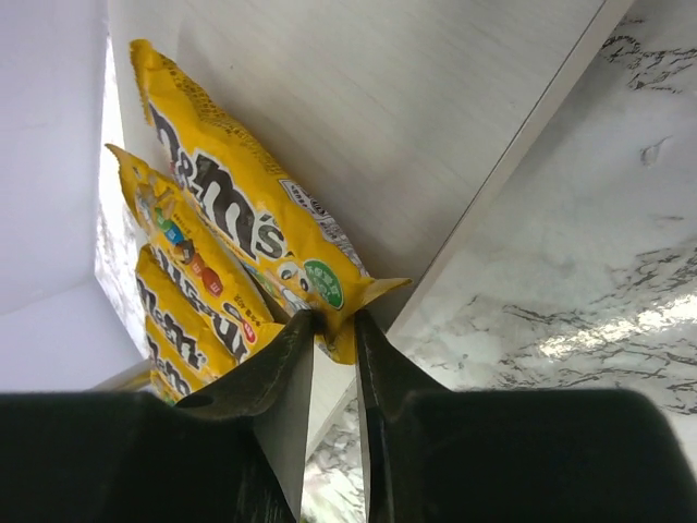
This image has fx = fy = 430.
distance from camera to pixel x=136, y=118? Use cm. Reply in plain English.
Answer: Seen from the camera, pixel x=136, y=118 lies at a depth of 20.9 cm.
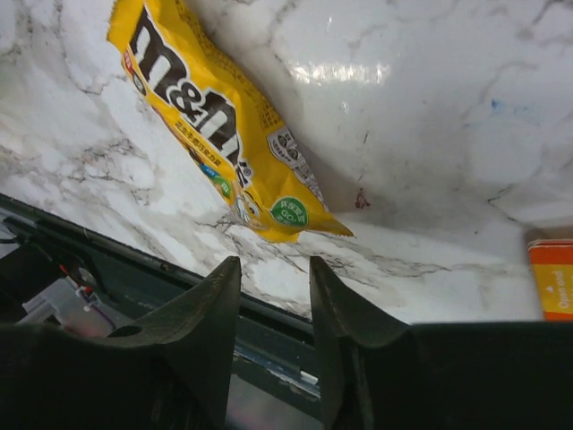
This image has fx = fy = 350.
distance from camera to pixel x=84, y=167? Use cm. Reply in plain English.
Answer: Seen from the camera, pixel x=84, y=167 lies at a depth of 27.8 cm.
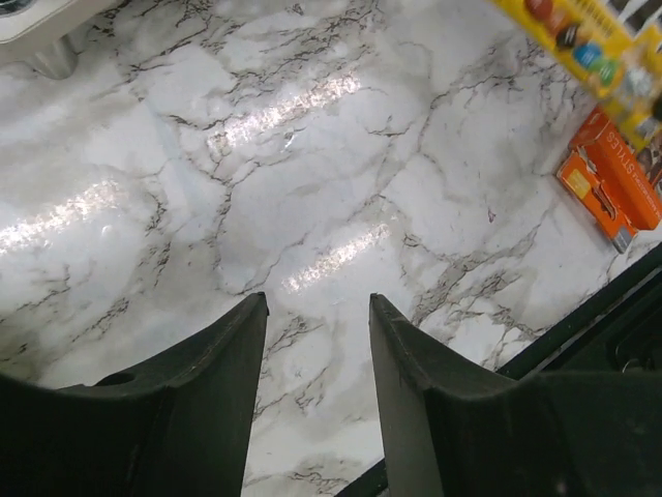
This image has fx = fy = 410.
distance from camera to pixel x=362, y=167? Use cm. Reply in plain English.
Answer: Seen from the camera, pixel x=362, y=167 lies at a depth of 24.7 cm.
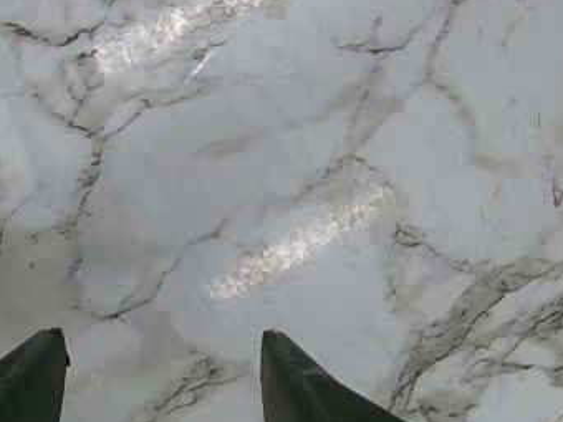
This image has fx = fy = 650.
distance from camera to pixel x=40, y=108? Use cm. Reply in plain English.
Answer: Seen from the camera, pixel x=40, y=108 lies at a depth of 20.1 cm.
